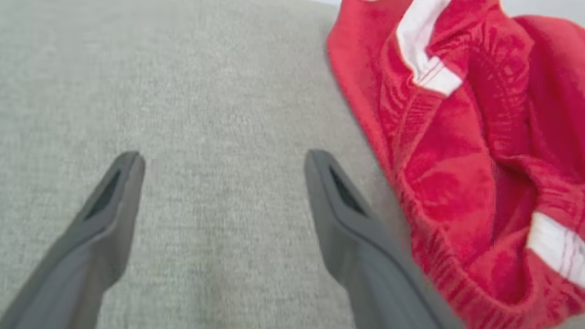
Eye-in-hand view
Question: I want to know how far point (33,314) is from the camera.
A. 59 mm B. 30 mm
Answer: A

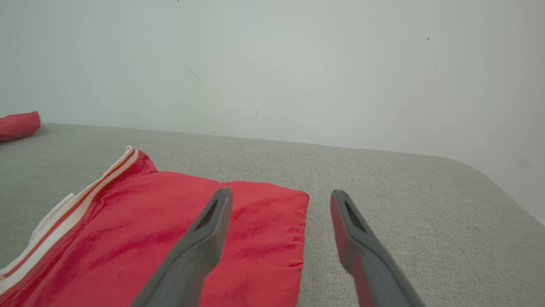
Question: I want to know how far point (295,13) is from the camera.
A. 274 mm B. 558 mm
Answer: B

